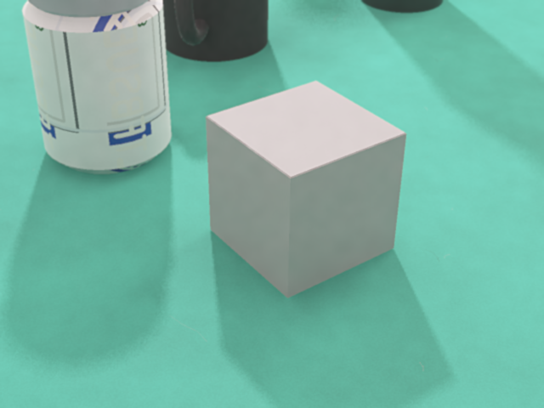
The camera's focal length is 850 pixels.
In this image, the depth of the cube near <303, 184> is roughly 30.8 cm.
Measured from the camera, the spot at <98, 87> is 37.6 cm away.
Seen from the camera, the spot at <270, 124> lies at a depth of 33.4 cm.
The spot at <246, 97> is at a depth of 47.5 cm.
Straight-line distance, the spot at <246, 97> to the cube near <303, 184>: 17.8 cm.
